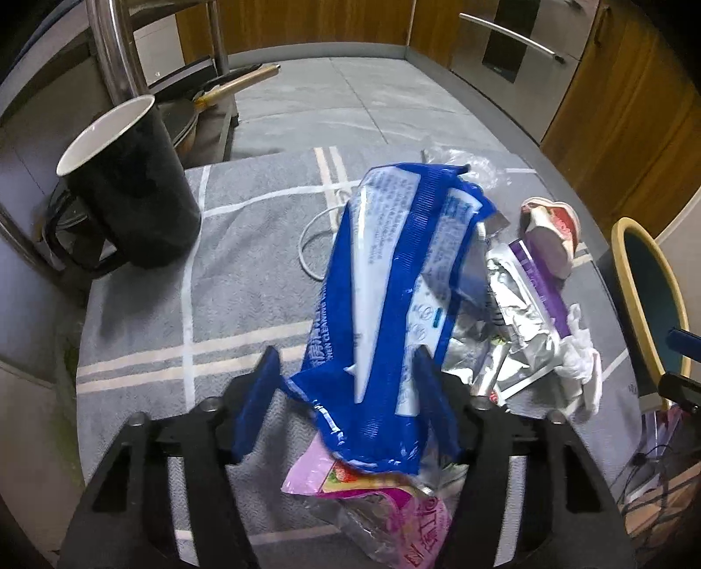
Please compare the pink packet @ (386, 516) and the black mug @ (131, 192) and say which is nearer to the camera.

pink packet

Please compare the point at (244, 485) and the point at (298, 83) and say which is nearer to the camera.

point at (244, 485)

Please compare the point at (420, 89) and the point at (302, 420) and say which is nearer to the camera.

point at (302, 420)

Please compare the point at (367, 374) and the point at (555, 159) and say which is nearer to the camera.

point at (367, 374)

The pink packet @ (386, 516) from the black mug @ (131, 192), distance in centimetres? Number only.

21.8

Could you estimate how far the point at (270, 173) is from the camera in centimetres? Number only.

22.4

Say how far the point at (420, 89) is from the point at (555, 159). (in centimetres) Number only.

65.3

